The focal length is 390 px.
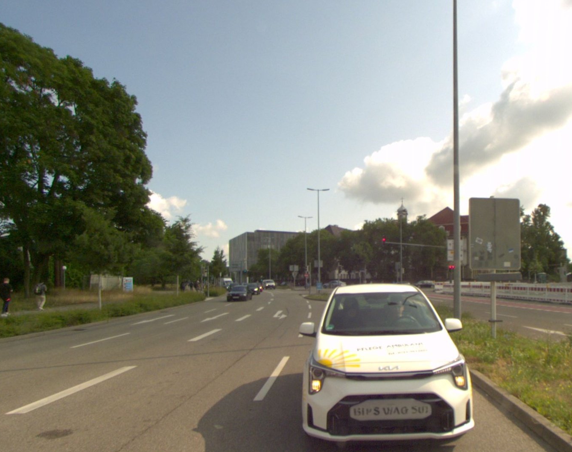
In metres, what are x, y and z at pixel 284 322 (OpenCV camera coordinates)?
(0.07, 4.08, 16.27)

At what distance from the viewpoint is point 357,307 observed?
448cm

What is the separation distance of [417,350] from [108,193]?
31035mm

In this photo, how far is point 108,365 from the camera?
893 centimetres

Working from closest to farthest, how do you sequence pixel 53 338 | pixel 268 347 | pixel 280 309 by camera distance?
pixel 268 347, pixel 53 338, pixel 280 309

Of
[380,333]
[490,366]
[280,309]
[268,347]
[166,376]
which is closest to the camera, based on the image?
[380,333]

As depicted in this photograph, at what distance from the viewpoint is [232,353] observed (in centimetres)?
941

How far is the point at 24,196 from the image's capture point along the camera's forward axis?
29030mm

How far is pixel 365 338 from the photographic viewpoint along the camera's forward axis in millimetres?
4173

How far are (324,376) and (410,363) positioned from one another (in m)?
0.80

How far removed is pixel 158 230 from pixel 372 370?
3314cm

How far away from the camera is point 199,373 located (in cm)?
751

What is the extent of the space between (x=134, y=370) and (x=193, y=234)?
951 inches

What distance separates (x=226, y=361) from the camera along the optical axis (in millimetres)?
8492

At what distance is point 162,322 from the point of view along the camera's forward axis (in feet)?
62.5

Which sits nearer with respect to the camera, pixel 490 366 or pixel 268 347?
pixel 490 366

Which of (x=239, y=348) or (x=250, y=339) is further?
(x=250, y=339)

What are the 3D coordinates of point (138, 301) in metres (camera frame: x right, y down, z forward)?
(-8.30, 4.60, 24.23)

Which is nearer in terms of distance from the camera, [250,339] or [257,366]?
[257,366]

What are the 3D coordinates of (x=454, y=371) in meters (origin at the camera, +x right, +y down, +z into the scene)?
(1.51, 1.29, 3.12)

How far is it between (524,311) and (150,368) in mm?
17882

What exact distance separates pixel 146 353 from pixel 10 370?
2.59m

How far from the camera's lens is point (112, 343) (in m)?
12.5
